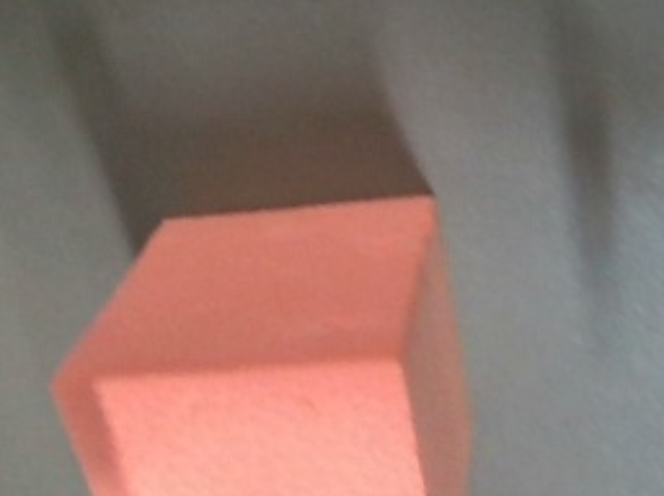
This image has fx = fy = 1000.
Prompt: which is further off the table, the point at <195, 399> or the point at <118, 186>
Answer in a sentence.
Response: The point at <195, 399> is higher.

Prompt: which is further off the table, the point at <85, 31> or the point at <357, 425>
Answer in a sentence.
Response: It's the point at <357, 425>.

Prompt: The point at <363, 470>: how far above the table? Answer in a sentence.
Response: Its height is 2.4 inches.

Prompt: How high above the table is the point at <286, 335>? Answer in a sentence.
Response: Its height is 2.0 inches.

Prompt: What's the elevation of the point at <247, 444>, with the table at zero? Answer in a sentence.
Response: It's 2.4 inches up.

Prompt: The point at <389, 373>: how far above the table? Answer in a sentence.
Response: It's 2.4 inches up.

